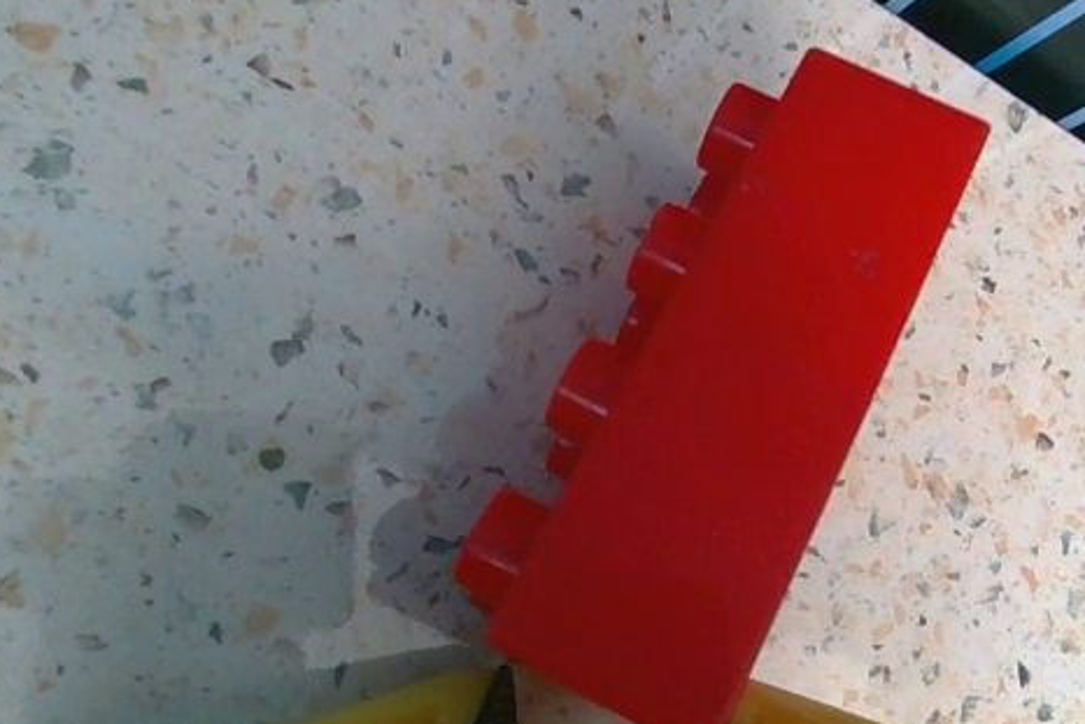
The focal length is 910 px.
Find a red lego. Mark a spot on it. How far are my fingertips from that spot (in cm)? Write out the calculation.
Where the fingertips would meet: at (594, 718), depth ≈ 9.3 cm
Red lego: at (704, 427), depth ≈ 7.6 cm
Forward = object depth - fingertip depth = 7.6 - 9.3 = -1.7 cm
Right of the fingertips ≈ 0.9 cm
Down from the fingertips ≈ -3.1 cm
Distance = √(forward² + right² + down²) = √((-1.7)² + 0.9² + (-3.1)²) = 3.6 cm
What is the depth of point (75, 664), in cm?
8.2
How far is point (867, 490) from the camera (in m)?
0.118
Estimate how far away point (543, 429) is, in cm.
10.2
